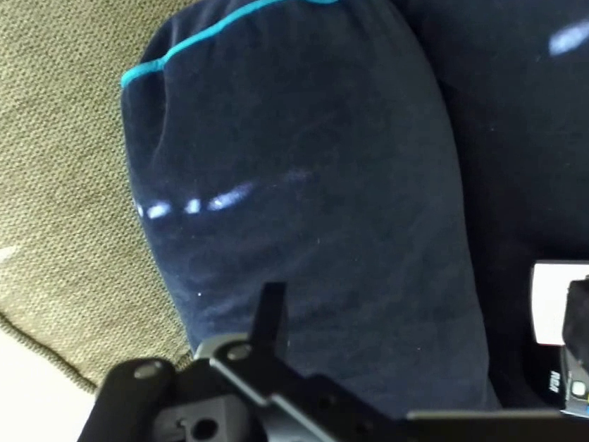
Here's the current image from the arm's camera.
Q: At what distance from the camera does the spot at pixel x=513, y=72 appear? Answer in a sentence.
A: By my estimate, the spot at pixel x=513, y=72 is 9.9 inches from the camera.
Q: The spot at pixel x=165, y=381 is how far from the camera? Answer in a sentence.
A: From the lens, the spot at pixel x=165, y=381 is about 4.2 inches away.
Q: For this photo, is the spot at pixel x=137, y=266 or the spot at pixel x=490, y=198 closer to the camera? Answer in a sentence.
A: Between the spot at pixel x=137, y=266 and the spot at pixel x=490, y=198, the lens is nearest to the spot at pixel x=490, y=198.
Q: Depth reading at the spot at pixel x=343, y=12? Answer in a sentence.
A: The spot at pixel x=343, y=12 is at a depth of 9.7 inches.
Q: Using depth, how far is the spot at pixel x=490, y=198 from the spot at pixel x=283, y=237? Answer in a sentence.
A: The spot at pixel x=490, y=198 and the spot at pixel x=283, y=237 sit about 4.8 inches from each other.
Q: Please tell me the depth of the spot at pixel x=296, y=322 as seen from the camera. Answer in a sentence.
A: In camera coordinates, the spot at pixel x=296, y=322 has a depth of 9.9 inches.
